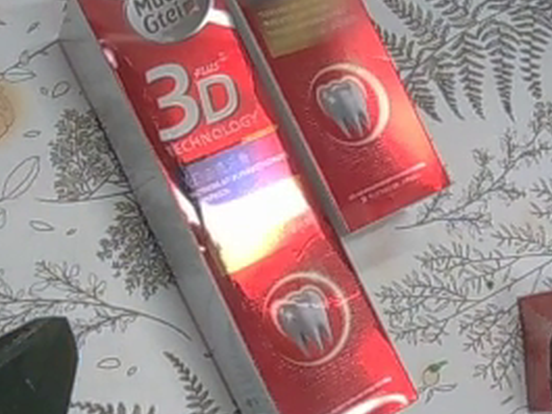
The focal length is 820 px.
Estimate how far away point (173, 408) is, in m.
0.323
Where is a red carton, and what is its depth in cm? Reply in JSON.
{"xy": [276, 296], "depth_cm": 30.5}
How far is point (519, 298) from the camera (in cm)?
39.7
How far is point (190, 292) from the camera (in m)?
0.322
